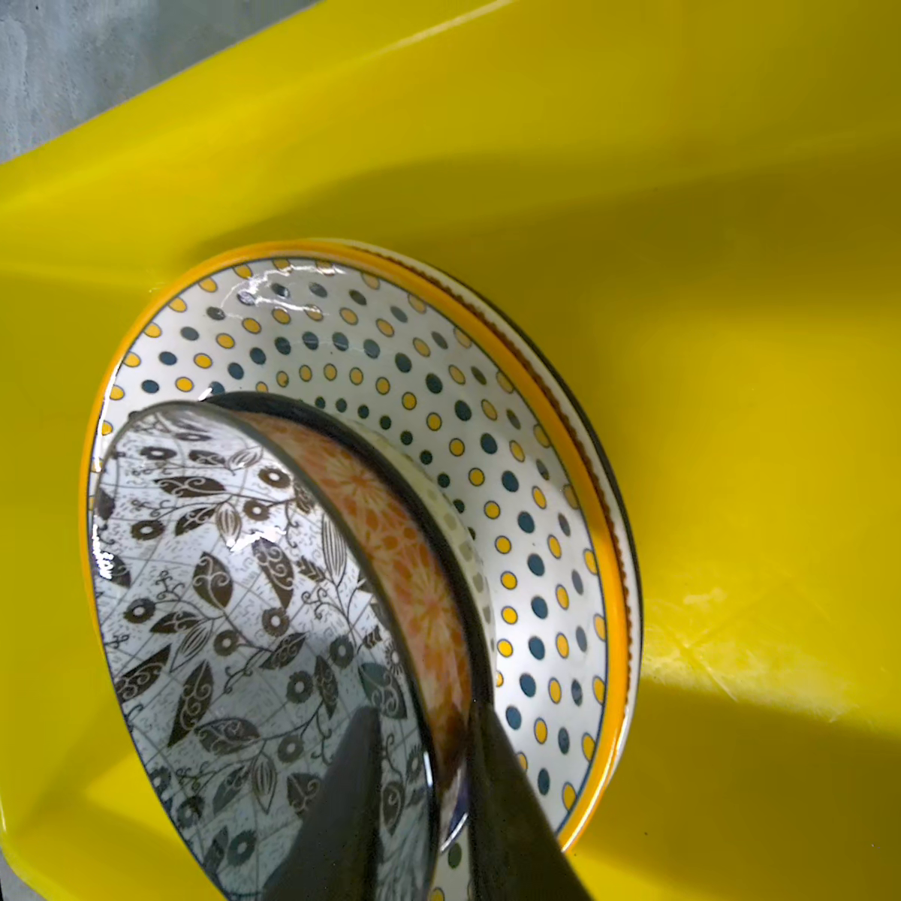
The TCP must translate sideways to align with the black-white bowl near <240, 609>, by 5 centimetres to the left.
Aiming the end effector at the dotted plate near <522, 483> requires, in the camera image, a move up.
The left/right displacement of the dotted plate near <522, 483> relative to the tool tip is 3 centimetres to the right.
Along the tool axis, the black-white bowl near <240, 609> sits beyond the tool tip by 5 centimetres.
